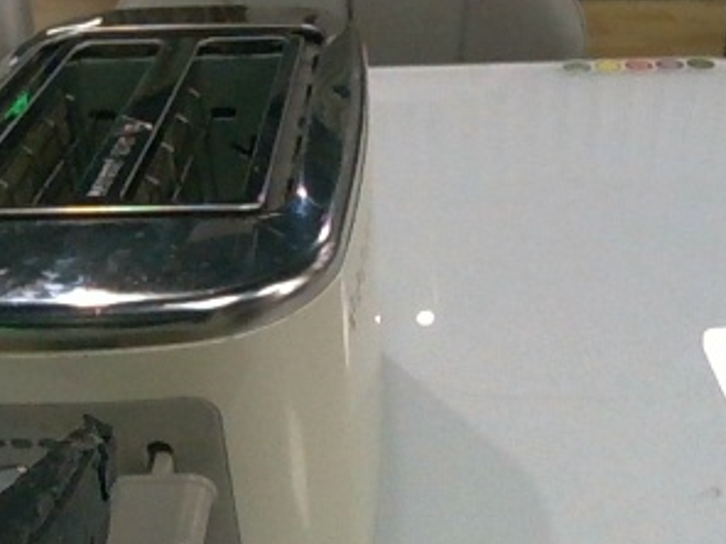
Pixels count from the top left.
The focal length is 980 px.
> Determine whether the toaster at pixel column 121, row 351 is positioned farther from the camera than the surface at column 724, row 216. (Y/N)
N
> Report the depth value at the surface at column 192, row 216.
About 28.0 centimetres
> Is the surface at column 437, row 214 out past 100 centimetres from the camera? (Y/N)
N
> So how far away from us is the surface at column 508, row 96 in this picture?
About 80.9 centimetres
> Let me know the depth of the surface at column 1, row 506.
About 8.8 centimetres
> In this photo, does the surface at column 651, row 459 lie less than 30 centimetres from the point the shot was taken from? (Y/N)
N
